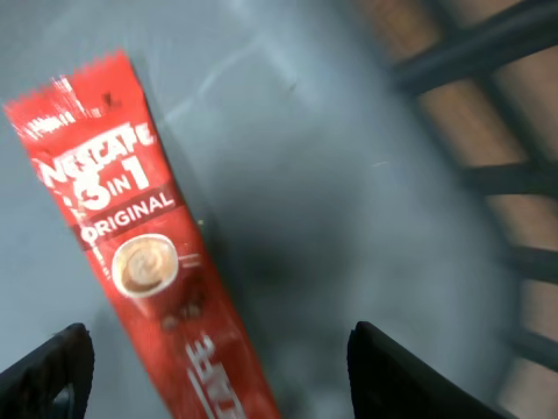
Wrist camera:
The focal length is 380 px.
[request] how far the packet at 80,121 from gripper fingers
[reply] roughly 2.7 in
